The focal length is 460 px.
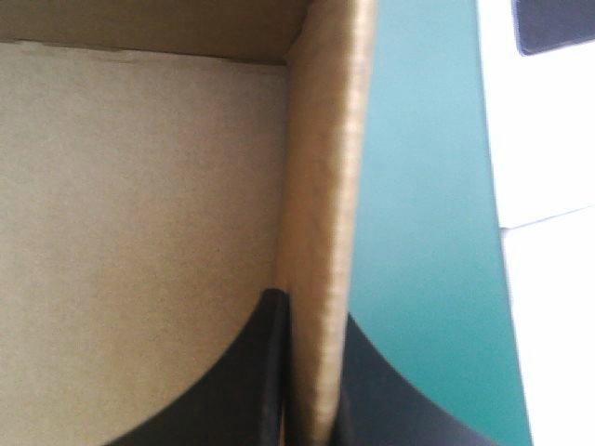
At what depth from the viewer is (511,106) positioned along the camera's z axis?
379 millimetres

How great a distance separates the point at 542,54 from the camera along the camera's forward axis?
376 millimetres

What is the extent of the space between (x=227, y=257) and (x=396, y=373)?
96 mm

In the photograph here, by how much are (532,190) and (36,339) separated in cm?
37.1

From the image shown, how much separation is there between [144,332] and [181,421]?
10.6cm

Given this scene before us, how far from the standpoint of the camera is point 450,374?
0.678 ft

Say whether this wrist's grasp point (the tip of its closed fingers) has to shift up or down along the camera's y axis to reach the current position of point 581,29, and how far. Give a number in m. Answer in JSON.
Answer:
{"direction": "up", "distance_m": 0.173}

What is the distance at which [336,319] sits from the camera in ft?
0.247

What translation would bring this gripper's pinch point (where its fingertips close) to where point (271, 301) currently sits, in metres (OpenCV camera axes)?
(-0.007, -0.008, -0.014)

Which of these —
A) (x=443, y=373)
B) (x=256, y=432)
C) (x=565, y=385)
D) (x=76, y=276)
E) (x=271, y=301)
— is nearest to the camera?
(x=256, y=432)

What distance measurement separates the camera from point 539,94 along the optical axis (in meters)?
0.380

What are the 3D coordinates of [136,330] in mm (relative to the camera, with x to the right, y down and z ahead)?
(-56, 45, 162)

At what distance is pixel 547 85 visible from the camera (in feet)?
1.247

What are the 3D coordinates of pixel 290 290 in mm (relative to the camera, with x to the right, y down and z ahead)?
(-1, 22, 112)

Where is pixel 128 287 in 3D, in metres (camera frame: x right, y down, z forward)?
(-0.059, 0.030, 0.161)

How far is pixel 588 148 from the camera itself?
0.391 m

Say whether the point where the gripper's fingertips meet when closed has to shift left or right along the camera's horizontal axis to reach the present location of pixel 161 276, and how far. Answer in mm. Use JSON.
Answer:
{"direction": "left", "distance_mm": 49}

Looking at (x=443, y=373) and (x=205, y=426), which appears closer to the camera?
(x=205, y=426)

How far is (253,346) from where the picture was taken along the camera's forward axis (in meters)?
0.089

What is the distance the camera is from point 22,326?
157mm

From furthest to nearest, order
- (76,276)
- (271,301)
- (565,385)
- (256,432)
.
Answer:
(565,385), (76,276), (271,301), (256,432)

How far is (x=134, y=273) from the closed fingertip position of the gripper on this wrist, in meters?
0.070

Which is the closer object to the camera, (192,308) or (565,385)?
(192,308)

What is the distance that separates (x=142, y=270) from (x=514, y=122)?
1.091ft

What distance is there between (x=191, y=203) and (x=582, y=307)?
14.08 inches

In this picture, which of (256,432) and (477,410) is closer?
(256,432)

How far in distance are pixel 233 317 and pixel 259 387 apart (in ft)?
0.312
